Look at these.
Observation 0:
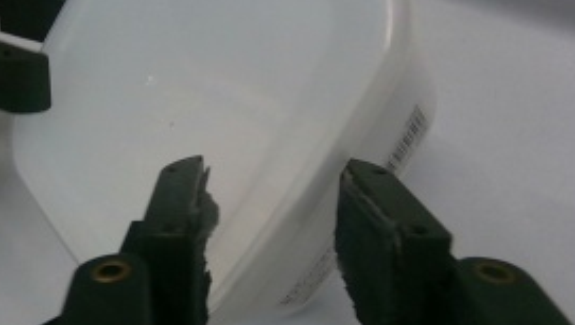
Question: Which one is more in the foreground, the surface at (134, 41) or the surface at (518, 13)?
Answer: I'd say the surface at (134, 41).

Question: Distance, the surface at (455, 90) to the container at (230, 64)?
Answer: The distance is about 10.2 centimeters.

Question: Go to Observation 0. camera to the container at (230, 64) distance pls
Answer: About 11.6 centimeters from the camera.

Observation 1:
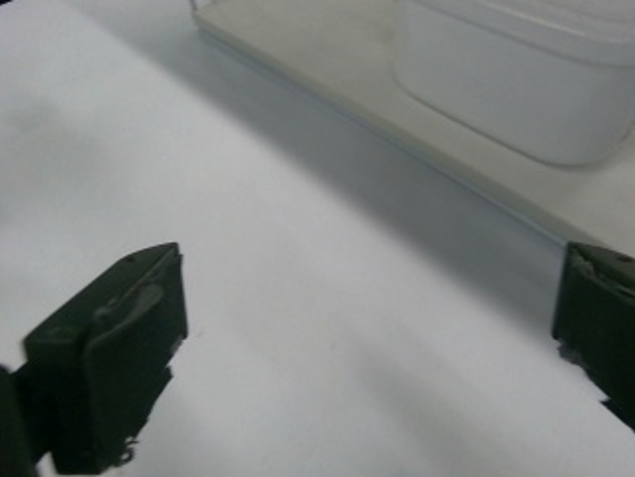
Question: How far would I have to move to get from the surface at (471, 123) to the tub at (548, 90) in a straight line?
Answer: It comes to 4.5 centimeters.

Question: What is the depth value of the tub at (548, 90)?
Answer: 16.1 centimeters, roughly.

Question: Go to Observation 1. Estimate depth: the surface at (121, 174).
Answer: Roughly 23.6 centimeters from the viewpoint.

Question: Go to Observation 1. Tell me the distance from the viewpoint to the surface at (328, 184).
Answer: It's about 21.7 centimeters away.

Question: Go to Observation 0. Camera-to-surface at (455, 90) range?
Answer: Looks like 18.3 centimeters.

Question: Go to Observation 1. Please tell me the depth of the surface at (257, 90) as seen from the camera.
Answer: Around 26.8 centimeters.

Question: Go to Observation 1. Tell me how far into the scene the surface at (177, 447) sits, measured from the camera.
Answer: Somewhere near 15.3 centimeters.

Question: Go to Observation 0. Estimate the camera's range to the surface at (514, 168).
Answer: 16.3 centimeters or so.

